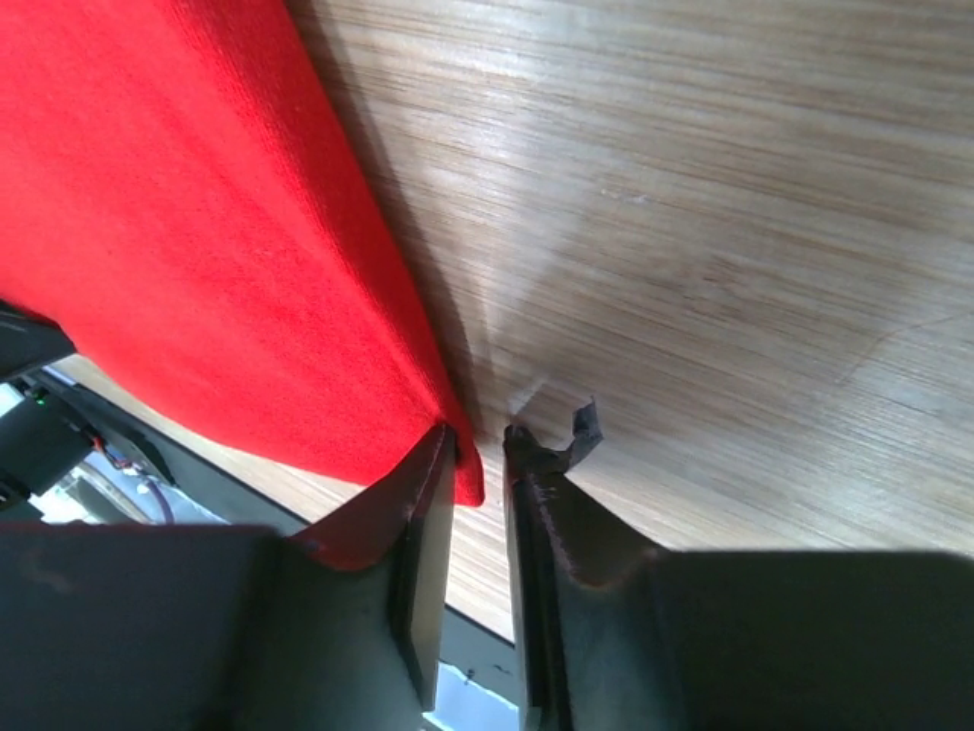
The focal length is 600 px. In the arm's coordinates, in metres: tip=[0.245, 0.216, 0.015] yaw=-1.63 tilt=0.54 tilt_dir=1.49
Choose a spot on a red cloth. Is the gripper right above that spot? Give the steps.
Red cloth: pixel (190, 220)
Going straight down, the gripper lands at: (489, 421)
Error right in the picture ≈ -0.075 m
Error up in the picture ≈ 0.042 m
Picture right, in the arm's axes = (cos(yaw), sin(yaw)) = (cos(-1.63), sin(-1.63)) = (-0.059, -0.998)
Picture up, in the arm's axes = (-sin(yaw), cos(yaw)) = (0.998, -0.059)
Move = error right × picture right + error up × picture up = -0.075 × (-0.059, -0.998) + 0.042 × (0.998, -0.059) = (0.046, 0.072) m
Target = tip + move = (0.245, 0.216) + (0.046, 0.072) = (0.291, 0.288) m
Length of the move = √(0.046² + 0.072²) = 0.085 m
Lined up (within 0.02 m)? 0.085 ≥ 0.02, so no
